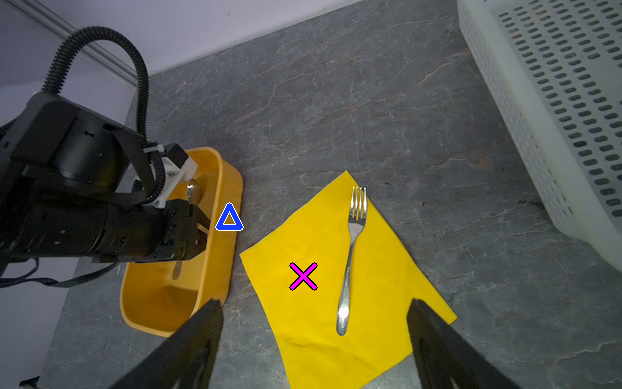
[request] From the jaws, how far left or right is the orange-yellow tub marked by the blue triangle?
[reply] 4.9 inches left.
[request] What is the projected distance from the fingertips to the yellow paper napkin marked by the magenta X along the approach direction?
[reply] 5.8 inches.
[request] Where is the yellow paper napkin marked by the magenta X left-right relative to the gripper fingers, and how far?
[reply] 0.4 inches left.
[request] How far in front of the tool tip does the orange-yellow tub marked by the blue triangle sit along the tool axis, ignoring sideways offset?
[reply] 8.5 inches.
